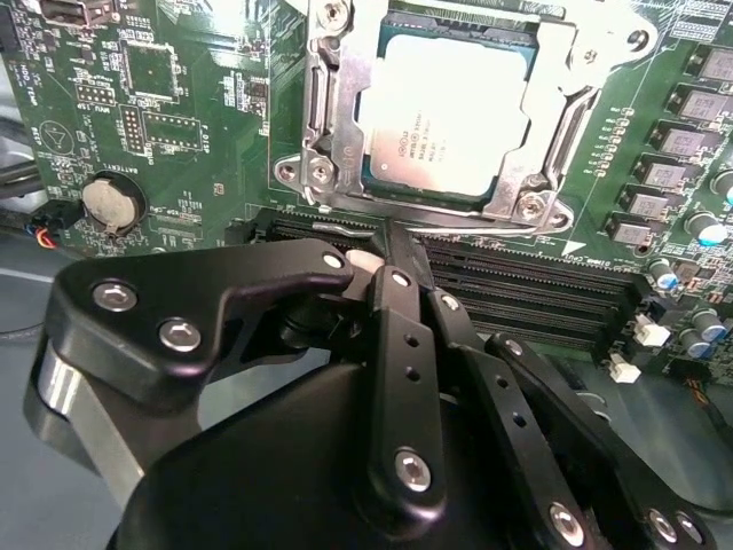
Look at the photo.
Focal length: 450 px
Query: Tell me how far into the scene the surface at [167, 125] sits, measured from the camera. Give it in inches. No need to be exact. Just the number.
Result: 6
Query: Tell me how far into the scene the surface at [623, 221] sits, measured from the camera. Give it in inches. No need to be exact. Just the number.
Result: 6
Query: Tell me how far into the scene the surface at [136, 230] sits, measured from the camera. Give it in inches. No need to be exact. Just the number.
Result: 7
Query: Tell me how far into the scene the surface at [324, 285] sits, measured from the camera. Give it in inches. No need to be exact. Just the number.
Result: 4
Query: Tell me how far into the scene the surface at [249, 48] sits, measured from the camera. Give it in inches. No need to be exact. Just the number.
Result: 5
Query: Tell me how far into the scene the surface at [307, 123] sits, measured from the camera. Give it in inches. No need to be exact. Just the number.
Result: 6
